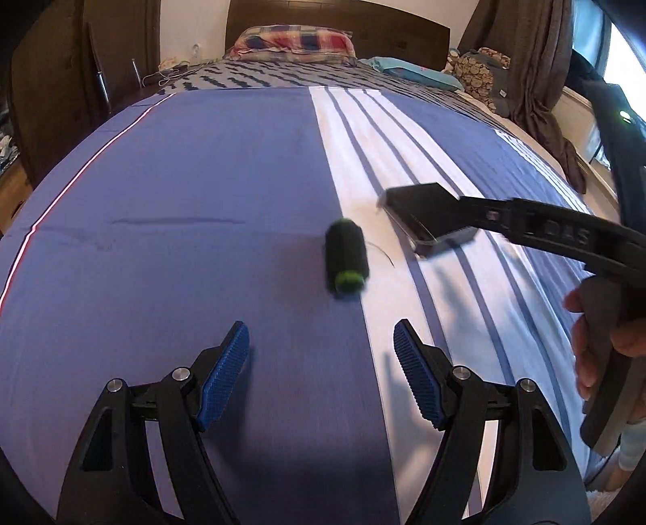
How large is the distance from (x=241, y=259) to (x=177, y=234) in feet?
0.210

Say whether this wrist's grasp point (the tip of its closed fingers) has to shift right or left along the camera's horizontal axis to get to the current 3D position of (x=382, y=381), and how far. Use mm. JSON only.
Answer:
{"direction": "right", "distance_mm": 34}

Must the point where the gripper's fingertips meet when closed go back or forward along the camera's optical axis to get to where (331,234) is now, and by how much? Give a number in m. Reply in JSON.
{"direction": "forward", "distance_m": 0.040}

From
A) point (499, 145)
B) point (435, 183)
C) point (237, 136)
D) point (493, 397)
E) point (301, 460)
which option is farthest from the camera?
point (499, 145)

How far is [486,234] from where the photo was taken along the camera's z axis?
218mm

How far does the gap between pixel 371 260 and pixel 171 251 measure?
0.497 feet

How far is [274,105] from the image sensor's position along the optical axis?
40.0 cm

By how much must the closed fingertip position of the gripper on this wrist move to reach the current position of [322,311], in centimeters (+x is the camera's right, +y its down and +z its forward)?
(-0.1, -0.4, 2.1)

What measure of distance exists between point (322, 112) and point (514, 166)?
0.441 m

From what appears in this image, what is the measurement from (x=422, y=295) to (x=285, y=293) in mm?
95

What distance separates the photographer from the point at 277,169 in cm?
24.7

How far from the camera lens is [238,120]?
0.338 meters

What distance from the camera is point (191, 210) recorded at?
0.194 m

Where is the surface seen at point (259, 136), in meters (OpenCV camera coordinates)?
(-0.087, -0.167, 0.298)

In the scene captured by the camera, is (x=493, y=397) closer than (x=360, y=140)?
Yes

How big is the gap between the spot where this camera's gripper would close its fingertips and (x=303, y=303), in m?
0.027

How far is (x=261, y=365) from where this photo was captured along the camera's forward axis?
0.125m

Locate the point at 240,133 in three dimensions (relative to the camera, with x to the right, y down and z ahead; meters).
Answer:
(-0.115, -0.176, 0.300)

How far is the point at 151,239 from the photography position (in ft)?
0.552

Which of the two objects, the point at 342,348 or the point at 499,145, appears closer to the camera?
the point at 342,348

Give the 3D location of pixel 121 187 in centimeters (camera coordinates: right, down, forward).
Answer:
(-23.3, -8.4, 20.7)

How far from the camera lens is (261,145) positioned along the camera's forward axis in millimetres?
281

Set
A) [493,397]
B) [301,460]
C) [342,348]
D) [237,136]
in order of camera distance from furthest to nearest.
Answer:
[237,136] > [342,348] > [301,460] > [493,397]

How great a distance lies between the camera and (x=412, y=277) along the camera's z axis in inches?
6.90

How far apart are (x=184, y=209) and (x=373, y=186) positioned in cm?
18.6

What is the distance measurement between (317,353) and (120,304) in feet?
0.460

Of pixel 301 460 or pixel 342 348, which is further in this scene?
pixel 342 348
